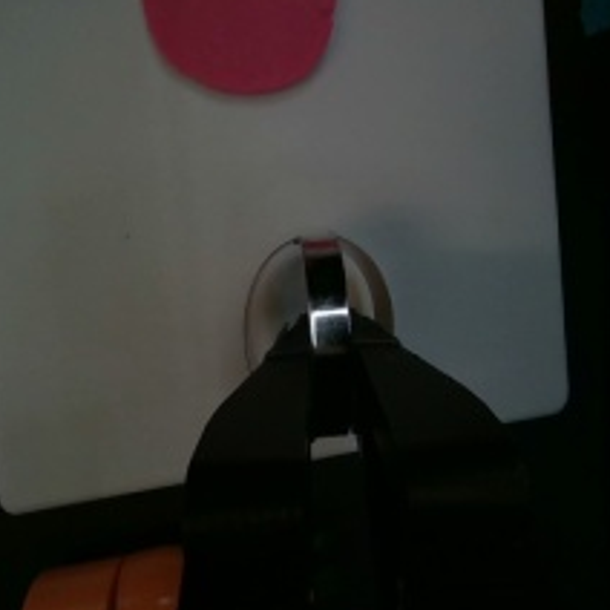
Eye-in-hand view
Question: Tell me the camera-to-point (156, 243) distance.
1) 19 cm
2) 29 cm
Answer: 1

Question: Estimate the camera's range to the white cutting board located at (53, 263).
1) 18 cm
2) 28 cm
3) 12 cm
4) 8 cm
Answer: 1

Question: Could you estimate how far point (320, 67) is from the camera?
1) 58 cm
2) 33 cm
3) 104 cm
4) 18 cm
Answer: 4

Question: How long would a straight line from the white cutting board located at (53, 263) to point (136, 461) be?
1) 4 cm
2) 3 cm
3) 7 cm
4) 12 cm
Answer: 3

